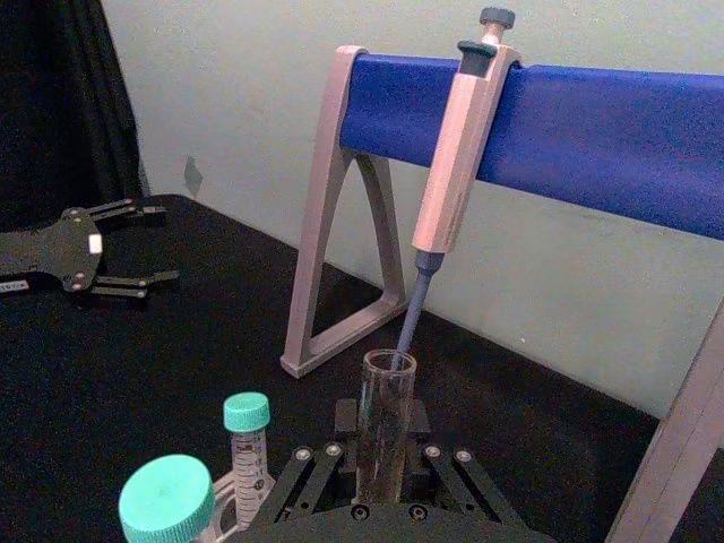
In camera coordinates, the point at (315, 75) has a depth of 50.7 cm.
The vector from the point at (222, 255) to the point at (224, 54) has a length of 27.5 cm.
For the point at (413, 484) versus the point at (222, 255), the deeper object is the point at (222, 255).
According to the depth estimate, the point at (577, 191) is 23.6 cm from the camera.
